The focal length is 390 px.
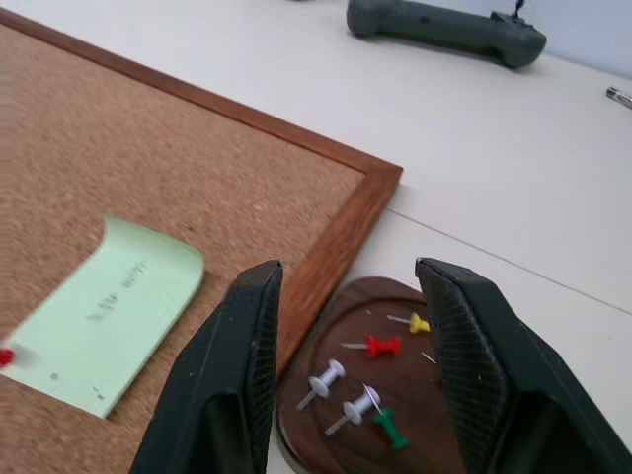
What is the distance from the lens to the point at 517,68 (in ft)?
1.37

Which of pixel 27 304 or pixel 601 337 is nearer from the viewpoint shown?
pixel 27 304

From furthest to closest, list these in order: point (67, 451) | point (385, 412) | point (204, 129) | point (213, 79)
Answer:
1. point (213, 79)
2. point (204, 129)
3. point (385, 412)
4. point (67, 451)

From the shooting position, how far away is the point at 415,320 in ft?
0.53

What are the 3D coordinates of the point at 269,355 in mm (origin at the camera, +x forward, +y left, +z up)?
(76, 8, -23)

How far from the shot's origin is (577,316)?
197mm

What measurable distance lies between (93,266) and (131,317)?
3.2 cm

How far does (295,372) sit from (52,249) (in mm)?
116

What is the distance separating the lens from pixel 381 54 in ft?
1.26

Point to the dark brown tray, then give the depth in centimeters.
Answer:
(330, 320), 16.0 centimeters

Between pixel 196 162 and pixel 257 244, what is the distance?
0.07m

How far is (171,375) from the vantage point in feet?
0.21

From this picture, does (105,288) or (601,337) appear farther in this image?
(601,337)

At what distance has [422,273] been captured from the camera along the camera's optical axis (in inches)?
4.05

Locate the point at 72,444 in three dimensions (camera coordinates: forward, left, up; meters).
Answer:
(0.117, 0.073, -0.063)

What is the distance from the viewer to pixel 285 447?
0.13m

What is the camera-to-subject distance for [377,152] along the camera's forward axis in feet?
0.86

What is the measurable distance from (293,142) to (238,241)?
8.7 cm
